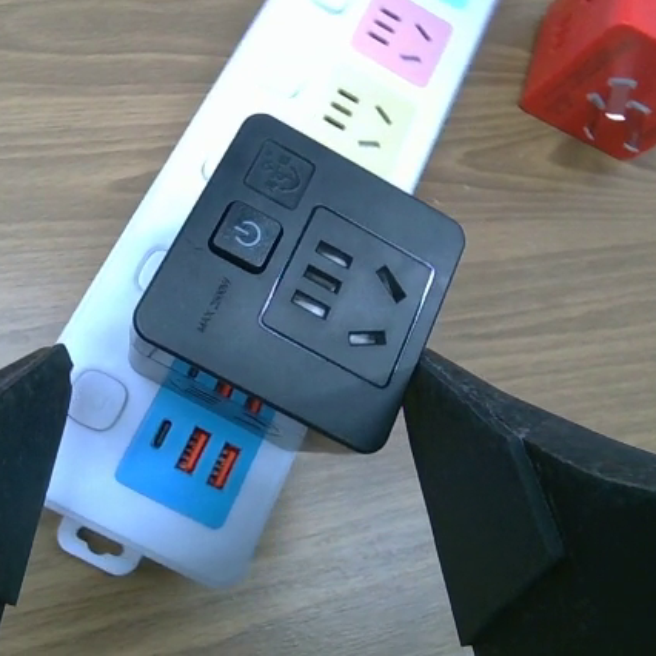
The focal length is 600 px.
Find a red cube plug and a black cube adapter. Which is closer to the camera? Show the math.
Red cube plug: at (639, 56), depth ≈ 22.2 cm
Black cube adapter: at (301, 282), depth ≈ 12.8 cm
Compare the depths: 12.8 < 22.2
Answer: black cube adapter
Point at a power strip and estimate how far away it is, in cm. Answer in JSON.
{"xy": [354, 54], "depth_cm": 21.0}
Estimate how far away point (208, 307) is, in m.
0.124
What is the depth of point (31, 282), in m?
0.202
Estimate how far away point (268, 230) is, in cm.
12.8
